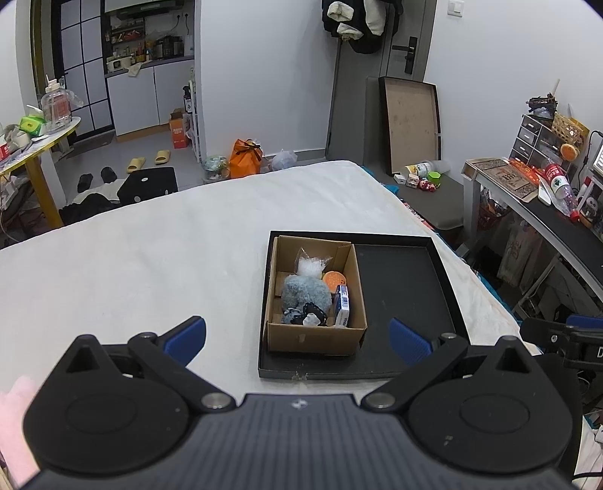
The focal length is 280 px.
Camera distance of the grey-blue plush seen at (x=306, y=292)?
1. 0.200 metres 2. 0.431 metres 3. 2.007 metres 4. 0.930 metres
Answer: 2
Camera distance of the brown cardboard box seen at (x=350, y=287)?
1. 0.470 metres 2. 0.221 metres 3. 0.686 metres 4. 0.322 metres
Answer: 1
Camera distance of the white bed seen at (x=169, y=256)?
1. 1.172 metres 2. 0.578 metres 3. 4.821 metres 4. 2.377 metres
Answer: 2
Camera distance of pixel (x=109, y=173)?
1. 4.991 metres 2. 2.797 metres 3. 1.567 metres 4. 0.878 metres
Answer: 3
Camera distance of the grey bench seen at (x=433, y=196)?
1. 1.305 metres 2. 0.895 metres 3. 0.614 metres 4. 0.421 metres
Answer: 2
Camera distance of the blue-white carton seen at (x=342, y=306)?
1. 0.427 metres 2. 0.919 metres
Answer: 1
